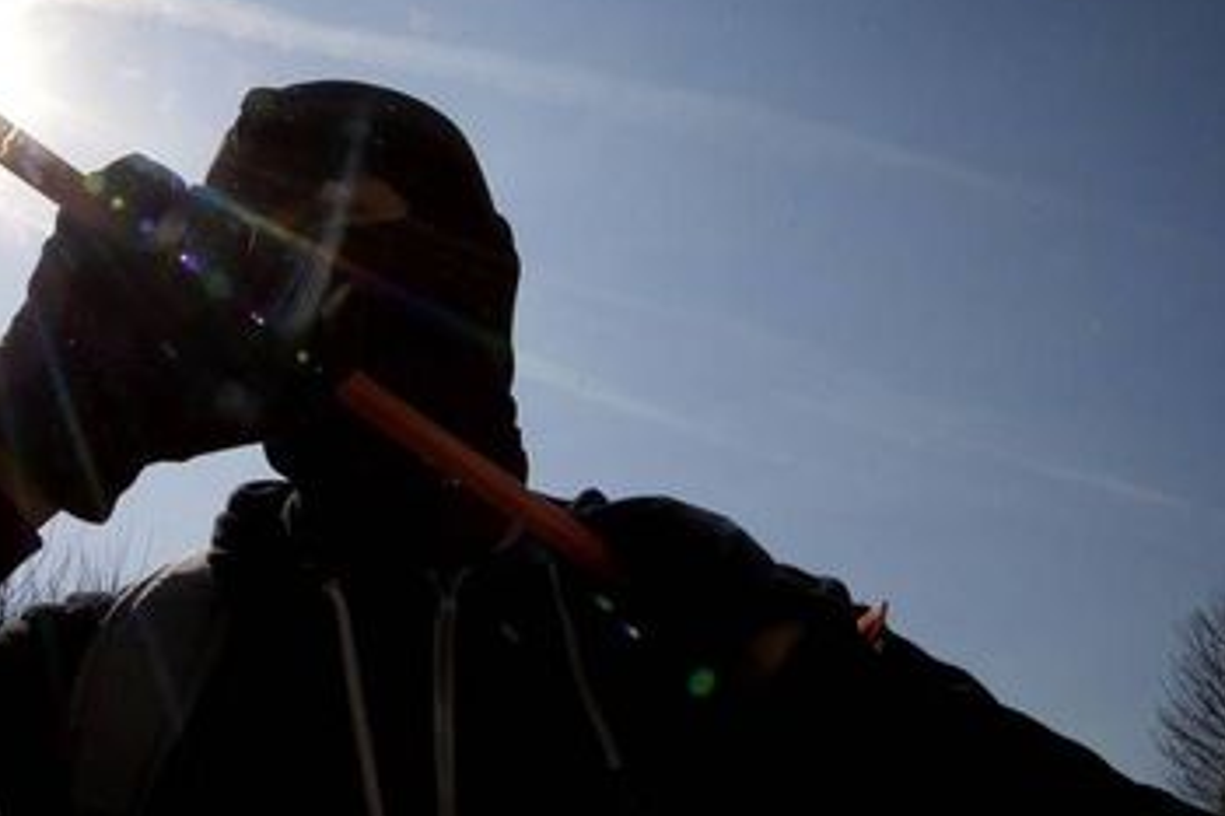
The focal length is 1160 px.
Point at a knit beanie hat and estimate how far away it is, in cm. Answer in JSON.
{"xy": [407, 162], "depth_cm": 79.4}
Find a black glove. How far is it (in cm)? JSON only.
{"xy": [120, 348], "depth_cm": 54.7}
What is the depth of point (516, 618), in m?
0.728
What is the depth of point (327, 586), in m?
0.731
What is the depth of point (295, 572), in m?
0.735
